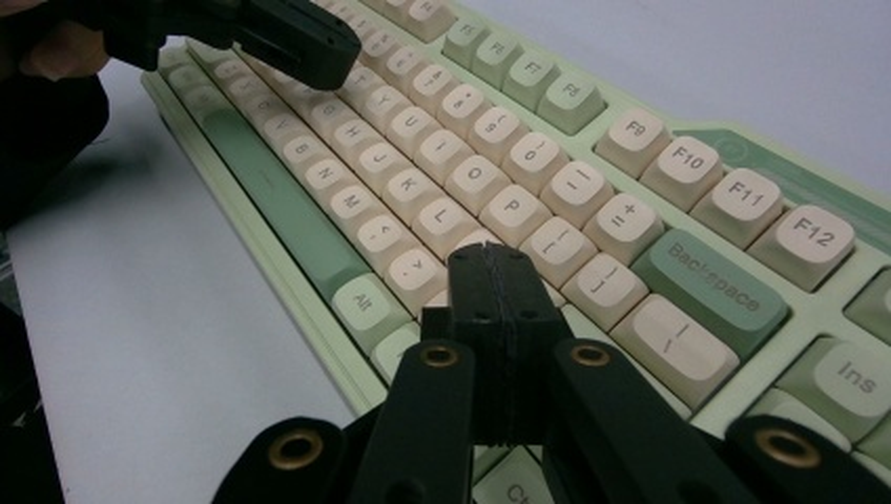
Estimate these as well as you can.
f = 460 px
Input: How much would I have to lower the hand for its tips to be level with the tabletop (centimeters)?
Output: roughly 5.1 cm
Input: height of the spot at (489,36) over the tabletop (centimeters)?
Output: roughly 3.7 cm
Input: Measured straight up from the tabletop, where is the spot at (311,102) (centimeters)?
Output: roughly 3.0 cm
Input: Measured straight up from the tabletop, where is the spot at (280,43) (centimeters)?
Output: roughly 6.1 cm
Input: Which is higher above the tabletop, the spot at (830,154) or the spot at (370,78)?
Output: the spot at (370,78)
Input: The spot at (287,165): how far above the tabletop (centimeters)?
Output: roughly 2.6 cm
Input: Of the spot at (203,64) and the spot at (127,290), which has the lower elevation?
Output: the spot at (127,290)
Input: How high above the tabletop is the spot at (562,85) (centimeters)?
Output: roughly 3.8 cm
